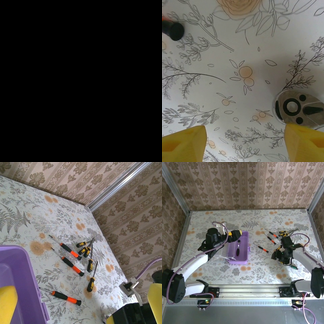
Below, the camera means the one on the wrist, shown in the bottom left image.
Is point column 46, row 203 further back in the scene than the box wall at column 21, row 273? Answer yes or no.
yes
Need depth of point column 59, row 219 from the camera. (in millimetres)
approx. 537mm
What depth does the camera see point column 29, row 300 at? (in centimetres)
approx. 25cm
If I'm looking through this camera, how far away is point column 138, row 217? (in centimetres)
approx. 71cm
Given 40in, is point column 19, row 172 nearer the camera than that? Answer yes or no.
yes
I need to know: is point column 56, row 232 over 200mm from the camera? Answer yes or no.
yes
